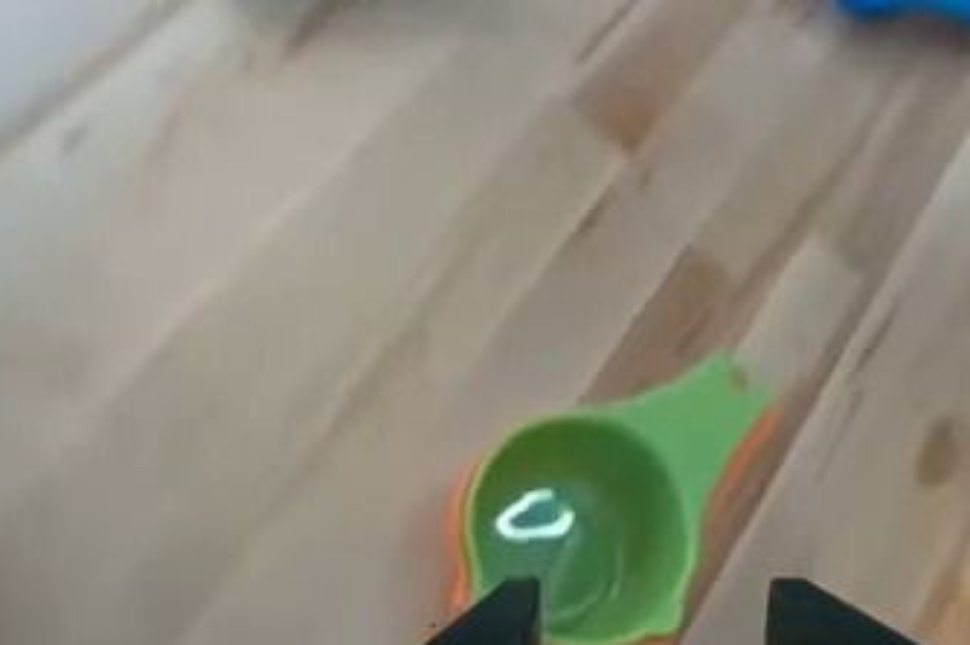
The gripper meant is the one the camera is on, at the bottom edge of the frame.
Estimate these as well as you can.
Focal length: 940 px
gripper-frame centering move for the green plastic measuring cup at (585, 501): 9 mm left and 74 mm down.
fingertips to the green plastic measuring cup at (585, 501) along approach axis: 217 mm.
